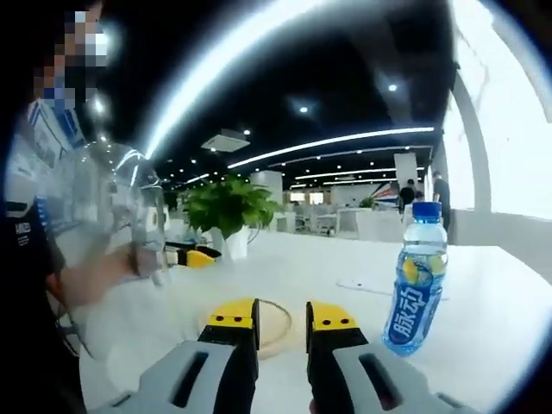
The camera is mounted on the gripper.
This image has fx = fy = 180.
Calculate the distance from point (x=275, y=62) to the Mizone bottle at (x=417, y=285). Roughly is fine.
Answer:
265 centimetres
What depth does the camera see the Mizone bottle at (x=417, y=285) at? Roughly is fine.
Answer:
15 centimetres
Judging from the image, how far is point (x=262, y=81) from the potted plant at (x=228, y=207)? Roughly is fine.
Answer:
250 centimetres
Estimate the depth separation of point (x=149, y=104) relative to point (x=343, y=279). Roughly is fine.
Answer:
165 centimetres
